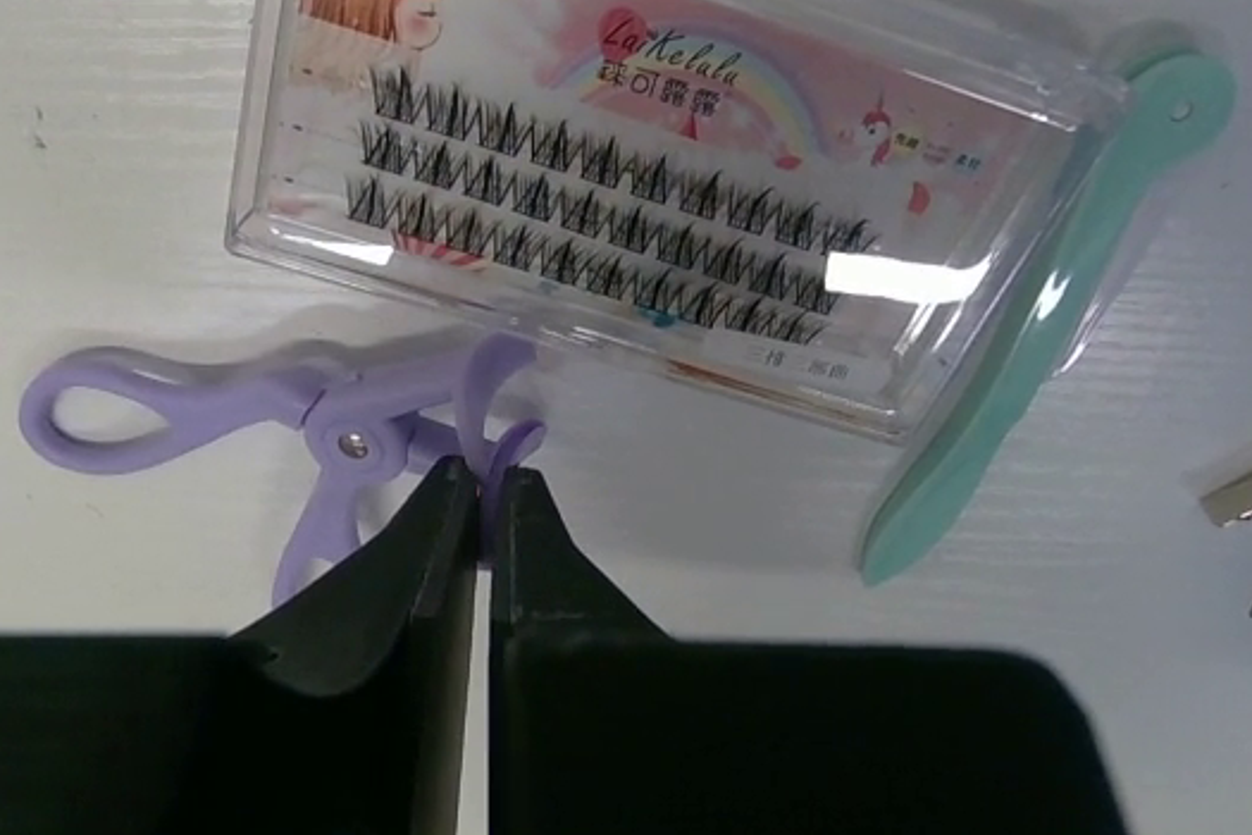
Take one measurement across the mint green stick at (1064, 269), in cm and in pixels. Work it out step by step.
True size ≈ 10.3 cm
Opposite edges: (861, 568), (1209, 57)
Apparent size = √((1209 − 861)² + (568 − 57)²) = 618 px
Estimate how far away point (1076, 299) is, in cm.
15.0
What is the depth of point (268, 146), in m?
0.15
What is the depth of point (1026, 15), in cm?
12.9
